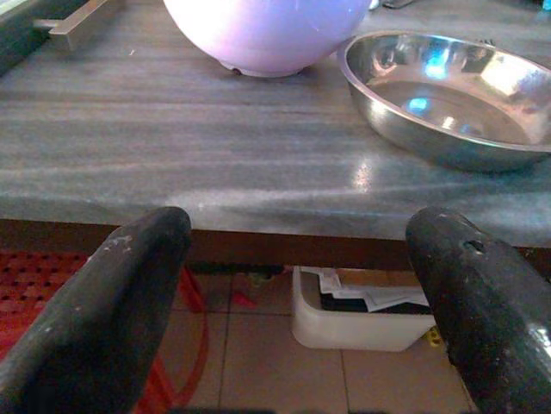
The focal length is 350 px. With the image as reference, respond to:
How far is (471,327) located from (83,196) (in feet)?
0.498

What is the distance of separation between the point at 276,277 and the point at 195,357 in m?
0.276

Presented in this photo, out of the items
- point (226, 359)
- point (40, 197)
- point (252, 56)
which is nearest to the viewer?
point (40, 197)

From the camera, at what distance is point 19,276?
14.44 inches

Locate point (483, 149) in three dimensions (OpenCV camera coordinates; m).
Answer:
(0.094, -0.026, 0.164)

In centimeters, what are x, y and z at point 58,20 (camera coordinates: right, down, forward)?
(-15.3, -12.6, 23.5)

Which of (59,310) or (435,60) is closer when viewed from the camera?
(59,310)

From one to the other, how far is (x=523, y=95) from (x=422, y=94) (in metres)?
0.061

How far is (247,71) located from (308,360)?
0.734m

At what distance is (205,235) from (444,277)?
11.1 centimetres

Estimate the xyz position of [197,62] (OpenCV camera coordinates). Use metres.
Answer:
(-0.059, -0.098, 0.239)

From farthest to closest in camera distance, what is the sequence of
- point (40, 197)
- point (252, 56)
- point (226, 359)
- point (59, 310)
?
point (226, 359), point (252, 56), point (40, 197), point (59, 310)

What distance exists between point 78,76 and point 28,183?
0.319ft

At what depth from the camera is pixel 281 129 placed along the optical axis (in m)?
0.196

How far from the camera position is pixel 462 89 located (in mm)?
231

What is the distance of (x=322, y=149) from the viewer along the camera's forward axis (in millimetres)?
185

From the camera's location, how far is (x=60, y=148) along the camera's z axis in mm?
171

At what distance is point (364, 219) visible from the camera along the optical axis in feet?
0.532

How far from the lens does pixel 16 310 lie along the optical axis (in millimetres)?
347

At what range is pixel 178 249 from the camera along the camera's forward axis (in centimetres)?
9.1

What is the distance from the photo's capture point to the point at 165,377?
603 millimetres

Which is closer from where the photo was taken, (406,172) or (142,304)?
(142,304)

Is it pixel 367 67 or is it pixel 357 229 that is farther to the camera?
pixel 367 67
